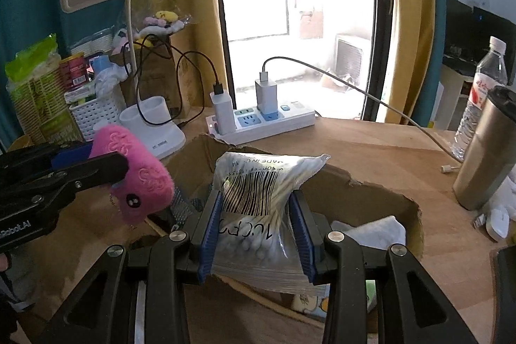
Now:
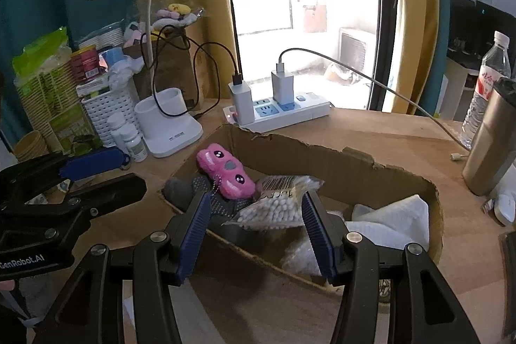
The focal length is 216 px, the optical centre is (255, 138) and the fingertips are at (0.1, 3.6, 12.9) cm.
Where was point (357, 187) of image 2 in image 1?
[334, 203]
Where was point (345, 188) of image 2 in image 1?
[322, 203]
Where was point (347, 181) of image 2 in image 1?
[323, 196]
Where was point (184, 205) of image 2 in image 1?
[163, 215]
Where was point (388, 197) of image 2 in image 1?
[366, 214]
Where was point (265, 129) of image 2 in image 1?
[245, 140]
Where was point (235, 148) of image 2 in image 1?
[211, 159]
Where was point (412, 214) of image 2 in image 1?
[386, 237]
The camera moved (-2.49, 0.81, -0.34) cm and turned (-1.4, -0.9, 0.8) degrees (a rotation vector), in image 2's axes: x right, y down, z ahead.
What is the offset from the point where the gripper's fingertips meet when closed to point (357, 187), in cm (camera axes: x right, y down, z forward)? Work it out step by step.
In image 1: (334, 203)
Lens distortion: too large to triangulate
Estimated depth: about 20.9 cm
Right of the camera: about 11.0 cm
Down from the camera: about 5.2 cm
From the fingertips = (right, down, depth) - fingertips = (11.0, 5.2, 20.9) - (0.1, 3.6, 12.9) = (10.9, 1.6, 8.0) cm
Is that point where the fingertips would close? no
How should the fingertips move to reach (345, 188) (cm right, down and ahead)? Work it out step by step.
In image 1: (322, 203)
Lens distortion: too large to triangulate
Estimated depth: about 22.0 cm
Right of the camera: about 10.0 cm
Down from the camera: about 5.5 cm
From the fingertips = (right, down, depth) - fingertips = (10.0, 5.5, 22.0) - (0.1, 3.6, 12.9) = (9.9, 1.9, 9.1) cm
Is that point where the fingertips would close? no
